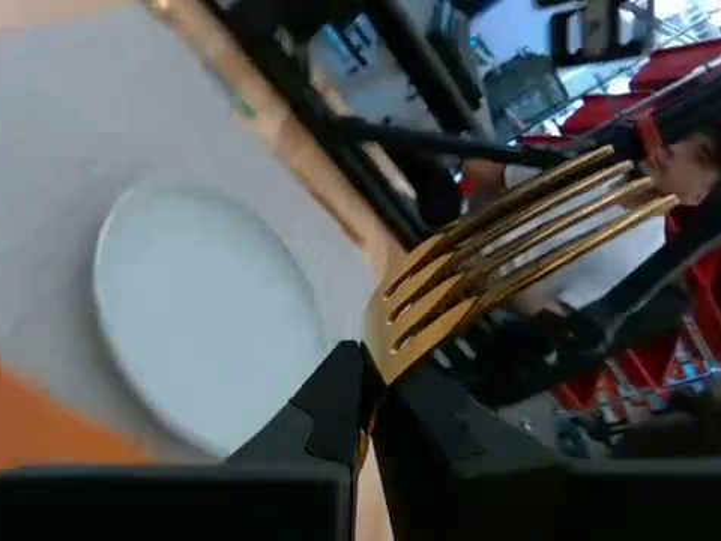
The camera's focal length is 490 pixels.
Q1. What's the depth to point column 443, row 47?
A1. ~87.6 centimetres.

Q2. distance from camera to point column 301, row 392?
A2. ~7.5 centimetres.

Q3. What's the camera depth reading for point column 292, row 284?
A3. ~41.3 centimetres.

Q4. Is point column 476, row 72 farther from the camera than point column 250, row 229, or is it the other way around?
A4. Point column 476, row 72.

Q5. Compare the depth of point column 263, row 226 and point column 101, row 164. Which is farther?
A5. Point column 263, row 226.

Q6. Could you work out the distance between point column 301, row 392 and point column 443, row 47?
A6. ~91.4 centimetres.

